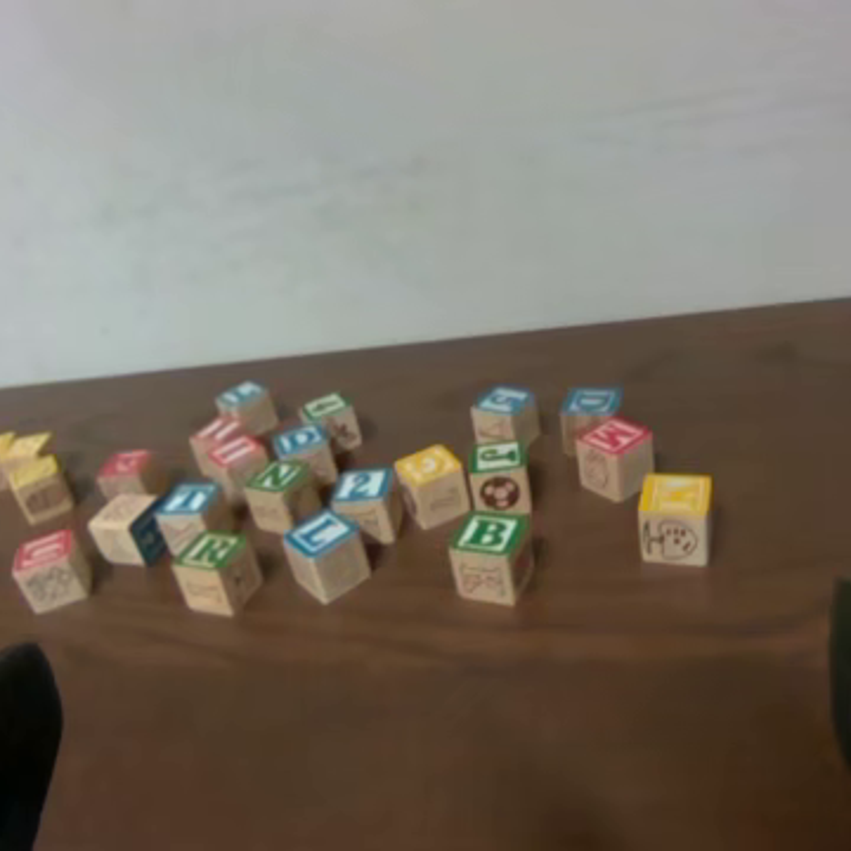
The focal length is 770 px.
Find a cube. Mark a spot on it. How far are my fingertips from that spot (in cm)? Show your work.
Where the fingertips would meet: at (426, 703), depth ≈ 9.5 cm
Cube: at (490, 542), depth ≈ 35.4 cm
Forward = object depth − fingertip depth = 35.4 − 9.5 = 25.9 cm
Right of the fingertips ≈ 2.9 cm
Down from the fingertips ≈ 2.1 cm
Straight-line distance = √(forward² + right² + down²) = √(25.9² + 2.9² + 2.1²) = 26.1 cm
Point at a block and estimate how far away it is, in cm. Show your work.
Pixel: (674, 495)
Edges: (672, 563), (676, 475)
Apparent size = √((676 − 672)² + (563 − 475)²) = 88 px
Real size ≈ 4.1 cm
Depth = focal length × real size ÷ apparent size = 770 × 4.1 ÷ 88 = 35.9 cm
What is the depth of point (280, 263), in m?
0.640
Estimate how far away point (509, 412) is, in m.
0.454
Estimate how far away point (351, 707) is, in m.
0.324
